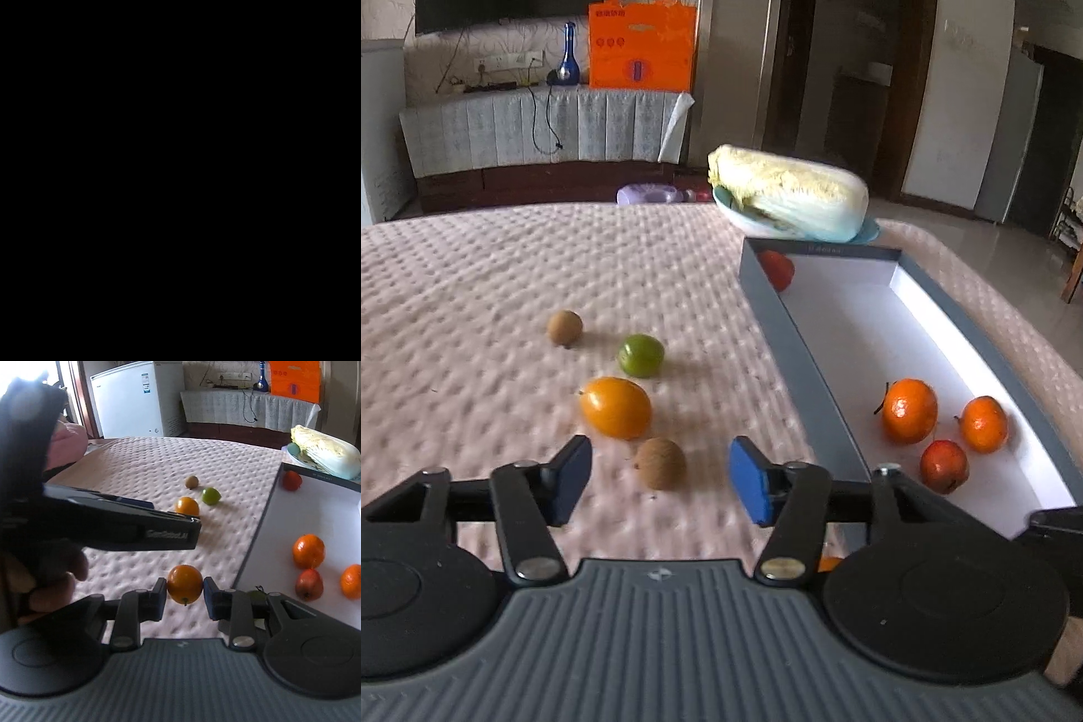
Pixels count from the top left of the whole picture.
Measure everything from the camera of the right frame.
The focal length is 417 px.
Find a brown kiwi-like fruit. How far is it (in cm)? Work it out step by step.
Pixel: (660, 464)
Endpoints: (633, 464), (686, 464)
Span in pixels = 686 - 633 = 53 px
True span: about 2.6 cm
Distance = focal length * true span / span in pixels = 417 * 2.6 / 53 = 20.5 cm
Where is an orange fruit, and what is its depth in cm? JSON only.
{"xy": [615, 407], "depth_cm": 21.3}
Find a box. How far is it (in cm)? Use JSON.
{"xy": [796, 344], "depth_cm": 24.2}
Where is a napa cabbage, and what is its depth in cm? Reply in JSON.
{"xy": [791, 192], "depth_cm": 41.8}
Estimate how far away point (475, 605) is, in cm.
4.8
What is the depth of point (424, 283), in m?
0.334
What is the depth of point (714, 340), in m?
0.297
